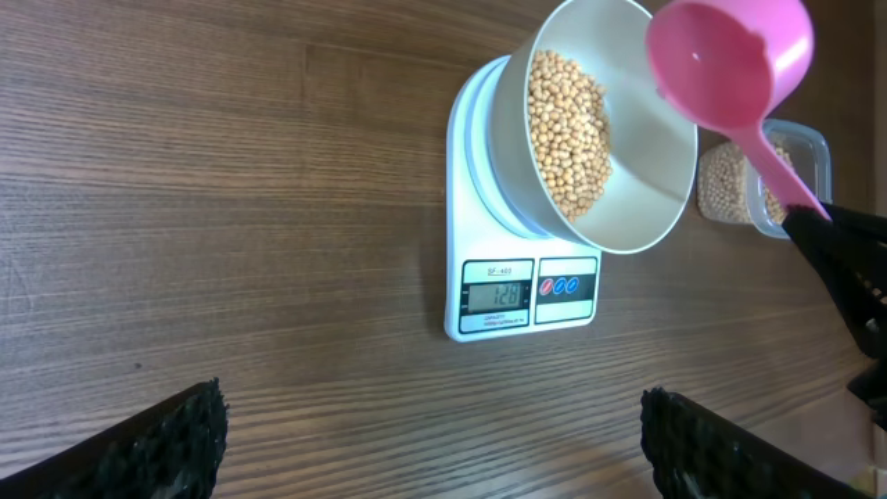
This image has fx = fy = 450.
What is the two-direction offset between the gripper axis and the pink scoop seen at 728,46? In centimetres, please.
Aligning the claw with the pink scoop seen at 728,46 in gripper coordinates takes 13.2 cm to the right and 6.7 cm up.
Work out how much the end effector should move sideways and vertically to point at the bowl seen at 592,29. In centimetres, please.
10.4 cm to the right and 7.4 cm up, then it's aligned.
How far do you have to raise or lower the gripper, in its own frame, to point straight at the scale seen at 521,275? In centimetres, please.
For the arm to point straight at the scale seen at 521,275, its up/down shift in the gripper's own frame is 9.9 cm down.
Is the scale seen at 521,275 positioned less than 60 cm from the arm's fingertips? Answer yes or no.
Yes.
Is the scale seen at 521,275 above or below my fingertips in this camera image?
In the camera image, the scale seen at 521,275 is above the fingertips.
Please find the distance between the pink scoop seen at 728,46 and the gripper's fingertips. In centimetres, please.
approx 21.5 cm
